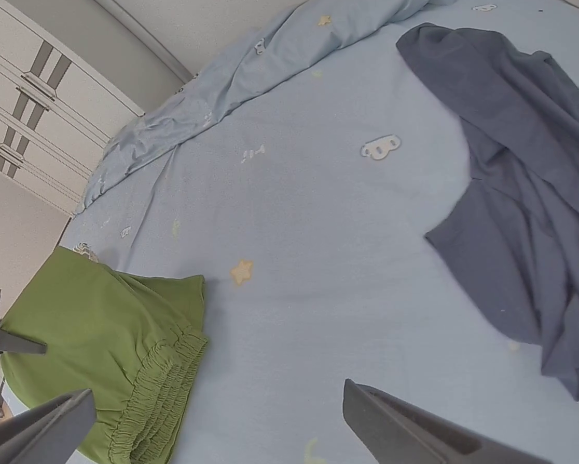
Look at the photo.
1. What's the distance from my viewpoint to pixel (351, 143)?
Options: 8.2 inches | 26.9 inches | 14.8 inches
14.8 inches
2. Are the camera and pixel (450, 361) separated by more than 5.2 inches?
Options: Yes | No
Yes
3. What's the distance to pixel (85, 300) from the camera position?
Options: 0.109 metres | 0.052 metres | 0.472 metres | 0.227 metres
0.227 metres
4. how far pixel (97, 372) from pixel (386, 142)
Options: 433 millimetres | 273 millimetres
433 millimetres
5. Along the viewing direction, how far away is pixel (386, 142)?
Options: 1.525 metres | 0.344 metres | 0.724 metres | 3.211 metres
0.344 metres
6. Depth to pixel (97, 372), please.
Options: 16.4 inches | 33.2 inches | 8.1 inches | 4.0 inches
8.1 inches
